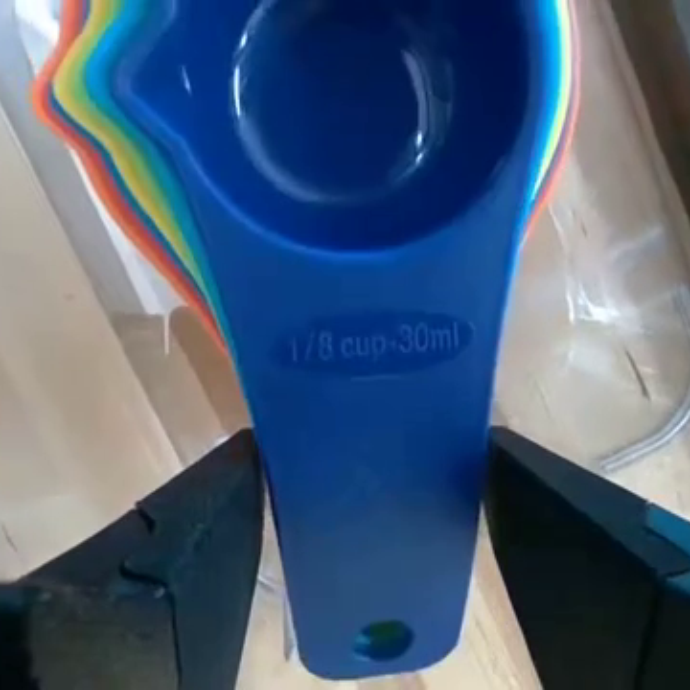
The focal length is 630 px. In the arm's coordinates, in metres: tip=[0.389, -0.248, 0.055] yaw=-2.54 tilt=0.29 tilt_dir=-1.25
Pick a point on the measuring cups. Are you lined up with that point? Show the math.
Measuring cups: pixel (365, 115)
Spot straight below the gripper: (376, 452)
Offset right in the image: about -0.006 m
Offset up in the image: about 0.050 m
Image right, in the arm's axes = (cos(yaw), sin(yaw)) = (cos(-2.54), sin(-2.54)) = (-0.824, -0.566)
Image up, in the arm's axes = (-sin(yaw), cos(yaw)) = (0.566, -0.824)
Move = offset right * image right + offset up * image up = -0.006 * (-0.824, -0.566) + 0.050 * (0.566, -0.824) = (0.033, -0.038) m
Goal = tip + move = (0.389, -0.248) + (0.033, -0.038) = (0.422, -0.286) m
Distance to move = sqrt(0.033^2 + (-0.038)^2) = 0.050 m
Lined up (within 0.02 m)? 0.050 >= 0.02, so no
